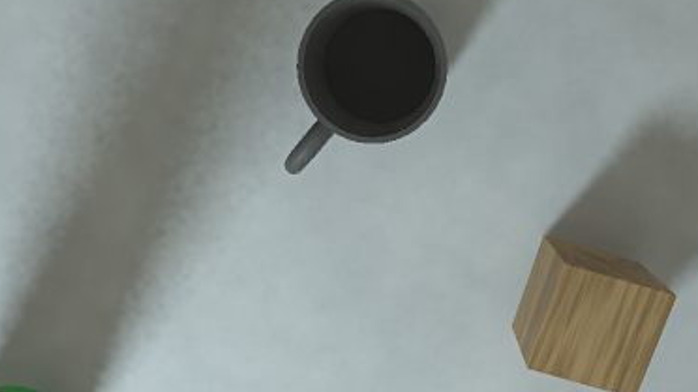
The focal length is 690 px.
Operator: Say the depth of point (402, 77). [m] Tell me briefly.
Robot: Point (402, 77) sits about 0.401 m away.
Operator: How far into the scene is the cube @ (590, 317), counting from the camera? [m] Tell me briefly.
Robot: 0.359 m, roughly.
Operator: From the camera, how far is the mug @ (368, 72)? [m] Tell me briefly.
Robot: Somewhere near 0.402 m.
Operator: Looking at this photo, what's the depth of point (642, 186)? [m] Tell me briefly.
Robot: 0.404 m or so.
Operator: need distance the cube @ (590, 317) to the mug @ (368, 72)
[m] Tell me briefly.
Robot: Roughly 0.185 m.
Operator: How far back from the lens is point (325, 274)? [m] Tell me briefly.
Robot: About 0.432 m from the camera.
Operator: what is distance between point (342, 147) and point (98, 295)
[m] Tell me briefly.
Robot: About 0.183 m.
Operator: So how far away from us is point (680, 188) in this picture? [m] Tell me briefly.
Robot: The camera is 0.402 m from point (680, 188).
